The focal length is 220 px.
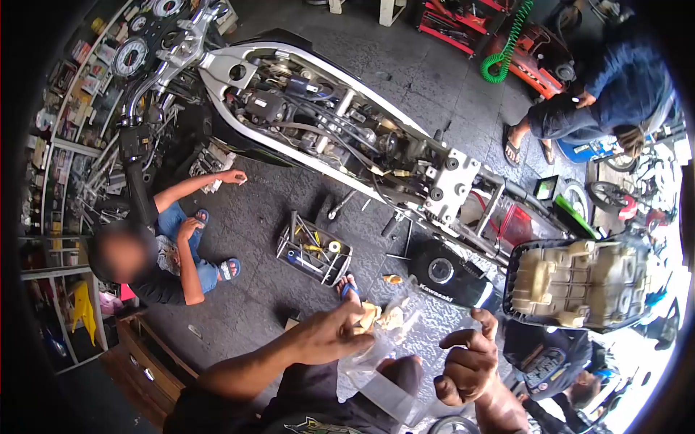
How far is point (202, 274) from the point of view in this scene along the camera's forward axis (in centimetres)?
74.2

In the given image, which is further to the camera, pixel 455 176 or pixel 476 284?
pixel 476 284

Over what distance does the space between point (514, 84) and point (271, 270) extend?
2.08 meters

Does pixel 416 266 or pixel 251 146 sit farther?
pixel 416 266

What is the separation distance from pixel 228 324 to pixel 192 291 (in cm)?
58.9

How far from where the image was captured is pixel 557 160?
3.597ft

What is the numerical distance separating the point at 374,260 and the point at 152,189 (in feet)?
5.14

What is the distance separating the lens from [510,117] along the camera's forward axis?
112.4 centimetres

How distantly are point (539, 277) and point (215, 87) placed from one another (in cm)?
80.2

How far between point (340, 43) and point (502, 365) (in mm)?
2458

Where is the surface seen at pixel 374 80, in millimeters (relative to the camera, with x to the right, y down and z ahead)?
(93, -791, 1132)

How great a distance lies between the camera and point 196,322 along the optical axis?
108.7 centimetres

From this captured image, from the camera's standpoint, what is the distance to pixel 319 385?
467mm

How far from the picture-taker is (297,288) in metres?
1.10

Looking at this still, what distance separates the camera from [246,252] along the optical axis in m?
1.10

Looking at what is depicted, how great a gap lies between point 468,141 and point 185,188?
5.111 feet

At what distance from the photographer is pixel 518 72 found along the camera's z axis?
98.7cm

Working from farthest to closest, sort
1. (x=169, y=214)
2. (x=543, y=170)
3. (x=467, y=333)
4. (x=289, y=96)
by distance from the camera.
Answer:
(x=543, y=170), (x=169, y=214), (x=289, y=96), (x=467, y=333)

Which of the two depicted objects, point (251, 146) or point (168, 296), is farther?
point (168, 296)

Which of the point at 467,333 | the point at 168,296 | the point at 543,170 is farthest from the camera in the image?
the point at 543,170

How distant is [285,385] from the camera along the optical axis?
0.45 metres

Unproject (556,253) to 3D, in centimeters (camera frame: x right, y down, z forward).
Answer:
(45.2, 8.6, 35.3)

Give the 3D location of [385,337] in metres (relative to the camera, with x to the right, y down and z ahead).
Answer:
(0.145, 0.654, 1.071)
